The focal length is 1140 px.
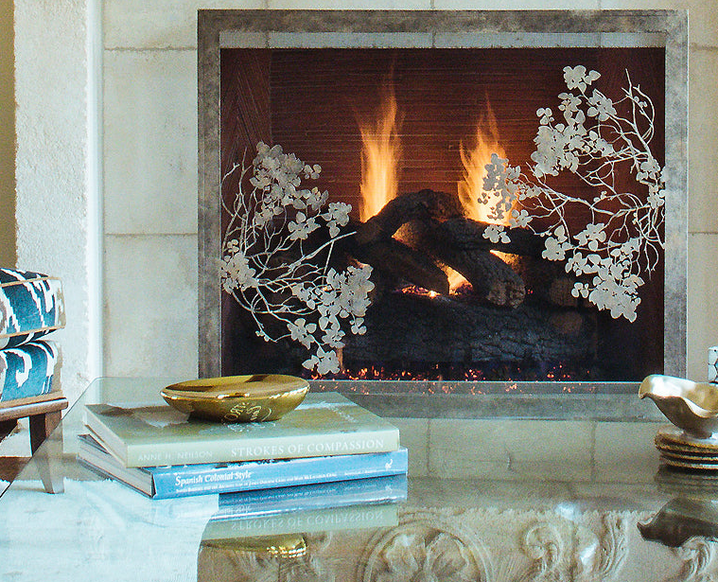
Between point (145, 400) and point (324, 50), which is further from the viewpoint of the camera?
point (324, 50)

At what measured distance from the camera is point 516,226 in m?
2.69

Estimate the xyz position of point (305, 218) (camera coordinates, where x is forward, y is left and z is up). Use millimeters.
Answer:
(2719, 127, 174)

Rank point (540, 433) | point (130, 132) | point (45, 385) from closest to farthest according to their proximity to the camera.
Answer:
point (540, 433) → point (45, 385) → point (130, 132)

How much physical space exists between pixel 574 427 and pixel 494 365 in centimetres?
139

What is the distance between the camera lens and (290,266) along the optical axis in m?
2.73

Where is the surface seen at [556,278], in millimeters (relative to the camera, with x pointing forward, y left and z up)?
(2692, -470, 29)

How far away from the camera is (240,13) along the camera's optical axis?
265 centimetres

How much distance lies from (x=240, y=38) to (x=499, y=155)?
0.67m

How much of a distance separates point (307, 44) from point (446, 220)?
1.74 feet

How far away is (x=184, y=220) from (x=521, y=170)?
81 cm

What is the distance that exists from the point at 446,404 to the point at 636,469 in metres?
0.49

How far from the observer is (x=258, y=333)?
2.75 meters

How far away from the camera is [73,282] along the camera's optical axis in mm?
2686

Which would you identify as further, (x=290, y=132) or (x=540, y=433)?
(x=290, y=132)

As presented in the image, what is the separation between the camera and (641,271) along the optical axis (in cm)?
266

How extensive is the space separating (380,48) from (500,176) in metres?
0.42

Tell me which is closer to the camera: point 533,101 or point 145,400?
point 145,400

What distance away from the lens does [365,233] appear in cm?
273

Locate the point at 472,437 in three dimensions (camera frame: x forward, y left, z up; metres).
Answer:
(1.27, -0.13, -0.16)

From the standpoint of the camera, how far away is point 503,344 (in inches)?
107

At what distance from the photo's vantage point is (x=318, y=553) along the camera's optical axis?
86 centimetres

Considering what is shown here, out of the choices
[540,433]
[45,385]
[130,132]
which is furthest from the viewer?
[130,132]
